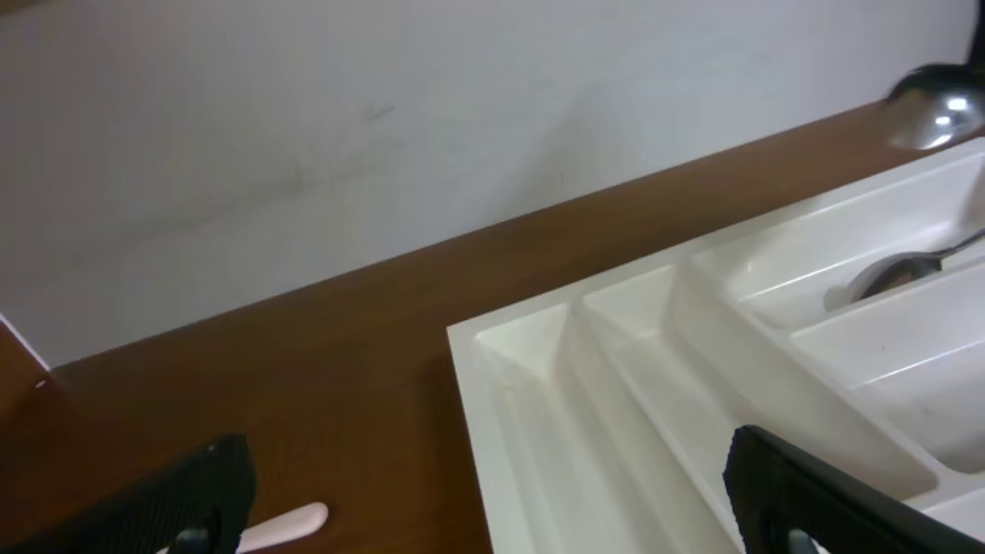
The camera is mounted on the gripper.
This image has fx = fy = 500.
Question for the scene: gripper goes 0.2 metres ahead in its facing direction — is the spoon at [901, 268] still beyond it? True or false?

true

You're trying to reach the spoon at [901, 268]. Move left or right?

right

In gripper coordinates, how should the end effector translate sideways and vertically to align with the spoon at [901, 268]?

0.290 metres right and 0.077 metres down

